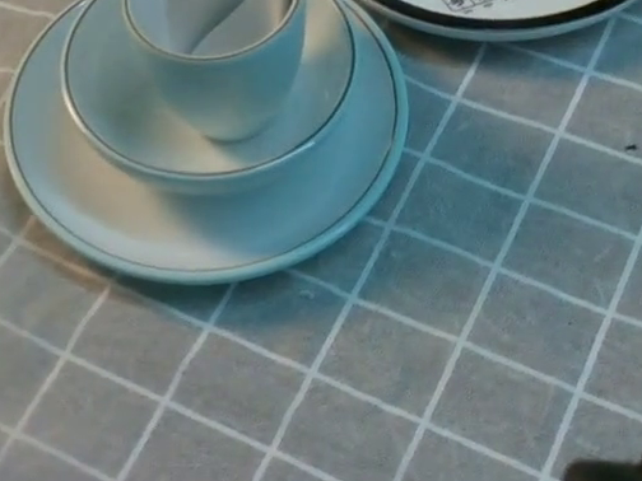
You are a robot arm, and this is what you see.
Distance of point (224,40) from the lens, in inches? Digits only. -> 18.4
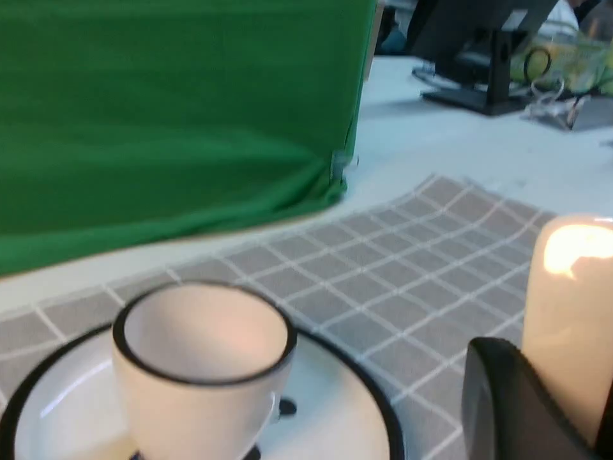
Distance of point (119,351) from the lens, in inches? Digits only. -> 8.8
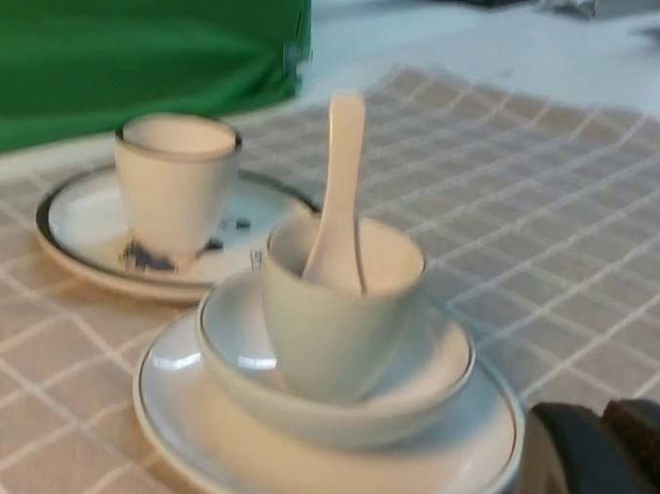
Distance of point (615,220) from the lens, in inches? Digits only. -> 27.9
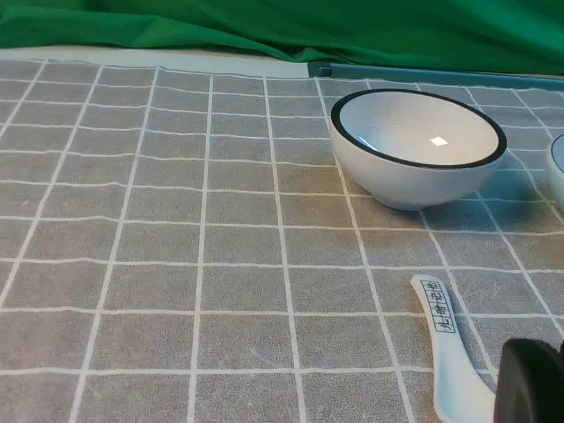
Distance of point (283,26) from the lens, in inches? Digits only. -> 24.0
